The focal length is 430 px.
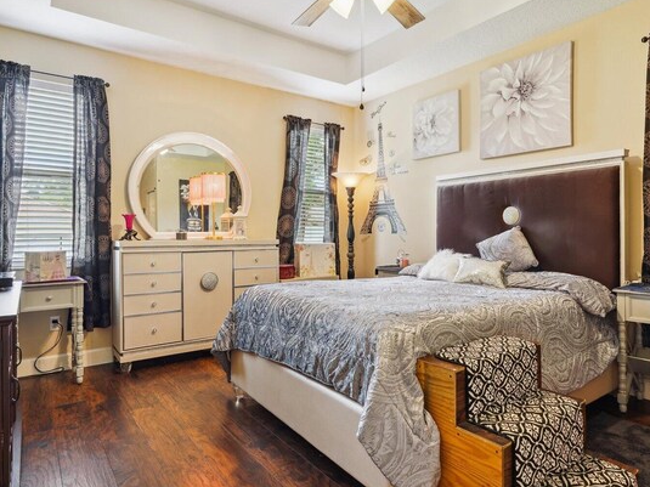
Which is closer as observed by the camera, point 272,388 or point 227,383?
point 272,388

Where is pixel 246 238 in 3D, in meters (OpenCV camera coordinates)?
(-0.76, -0.05, 4.21)

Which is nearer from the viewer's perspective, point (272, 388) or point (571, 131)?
point (272, 388)

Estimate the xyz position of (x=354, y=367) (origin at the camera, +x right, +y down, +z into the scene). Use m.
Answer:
(0.12, 0.51, 1.77)

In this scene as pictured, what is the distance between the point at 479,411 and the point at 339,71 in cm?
391

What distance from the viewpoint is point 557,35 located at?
3.22 m

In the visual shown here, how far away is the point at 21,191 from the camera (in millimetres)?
3485

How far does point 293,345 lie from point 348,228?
2953 millimetres

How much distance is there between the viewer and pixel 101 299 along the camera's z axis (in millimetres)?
3754

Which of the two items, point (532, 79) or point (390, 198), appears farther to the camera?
point (390, 198)

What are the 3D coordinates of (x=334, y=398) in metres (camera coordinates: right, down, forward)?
(0.05, 0.68, 1.90)

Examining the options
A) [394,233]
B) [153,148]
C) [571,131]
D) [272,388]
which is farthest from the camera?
[394,233]

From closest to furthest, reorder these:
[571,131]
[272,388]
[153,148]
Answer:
[272,388]
[571,131]
[153,148]

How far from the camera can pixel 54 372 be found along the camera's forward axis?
141 inches

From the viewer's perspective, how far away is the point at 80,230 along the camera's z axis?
3.67 meters

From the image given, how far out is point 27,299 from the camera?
125 inches

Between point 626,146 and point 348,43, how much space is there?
2.70 metres

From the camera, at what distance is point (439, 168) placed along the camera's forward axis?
4.24m

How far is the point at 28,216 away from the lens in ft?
11.6

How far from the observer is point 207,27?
375 cm

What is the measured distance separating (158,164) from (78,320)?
1.54 metres

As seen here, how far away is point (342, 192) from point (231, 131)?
148cm

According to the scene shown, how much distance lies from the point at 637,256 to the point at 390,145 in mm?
2726
